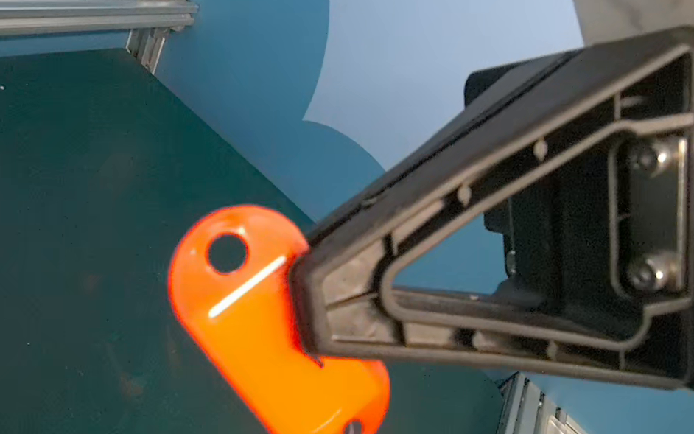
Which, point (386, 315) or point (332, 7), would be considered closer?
point (386, 315)

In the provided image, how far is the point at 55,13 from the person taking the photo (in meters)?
0.573

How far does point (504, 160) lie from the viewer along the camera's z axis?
0.087m

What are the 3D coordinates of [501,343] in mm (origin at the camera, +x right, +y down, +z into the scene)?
(31, 24, 95)

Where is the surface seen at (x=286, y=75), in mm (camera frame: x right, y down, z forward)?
(-80, -175, 690)

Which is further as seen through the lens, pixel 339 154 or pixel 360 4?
pixel 339 154

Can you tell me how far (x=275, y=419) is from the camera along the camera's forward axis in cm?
8.6

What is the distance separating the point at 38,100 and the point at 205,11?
0.240 metres

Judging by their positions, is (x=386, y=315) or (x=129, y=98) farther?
(x=129, y=98)

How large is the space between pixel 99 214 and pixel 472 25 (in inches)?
17.62

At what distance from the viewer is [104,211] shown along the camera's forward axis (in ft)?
1.726

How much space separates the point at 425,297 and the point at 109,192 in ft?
1.728

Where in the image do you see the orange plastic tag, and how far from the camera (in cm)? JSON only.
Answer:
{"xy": [270, 335], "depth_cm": 8.3}

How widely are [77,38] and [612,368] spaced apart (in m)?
0.744

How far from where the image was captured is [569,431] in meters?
0.654

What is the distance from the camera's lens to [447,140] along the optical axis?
0.095 metres

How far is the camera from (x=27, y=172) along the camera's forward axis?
513 mm

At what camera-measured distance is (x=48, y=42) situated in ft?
2.134
